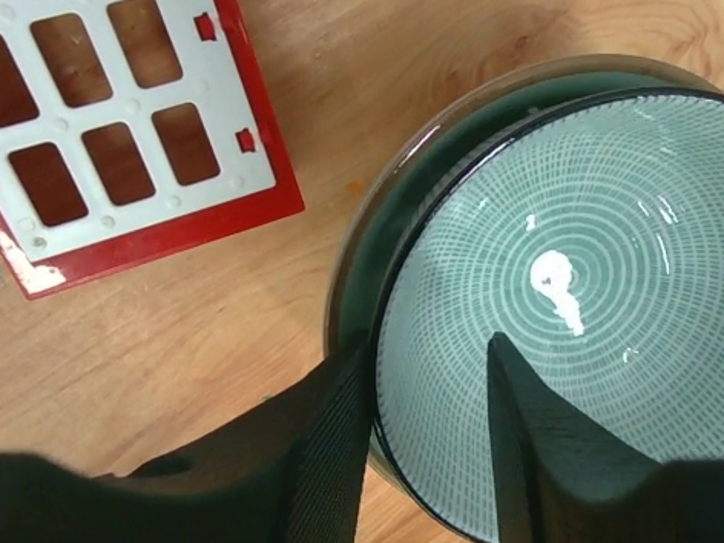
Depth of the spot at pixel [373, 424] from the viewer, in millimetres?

In this image, the depth of the spot at pixel [373, 424] is roughly 141 mm.

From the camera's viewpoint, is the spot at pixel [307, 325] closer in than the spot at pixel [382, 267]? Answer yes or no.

No.

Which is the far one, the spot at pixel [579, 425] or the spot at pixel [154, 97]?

Between the spot at pixel [579, 425] and the spot at pixel [154, 97], the more distant from the lens is the spot at pixel [154, 97].

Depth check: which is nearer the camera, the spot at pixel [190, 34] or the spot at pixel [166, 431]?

Checking the spot at pixel [190, 34] against the spot at pixel [166, 431], the one with less depth is the spot at pixel [190, 34].

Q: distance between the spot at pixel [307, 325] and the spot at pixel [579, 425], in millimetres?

In the real scene, the spot at pixel [307, 325] and the spot at pixel [579, 425] are separated by 127 mm, point to point.

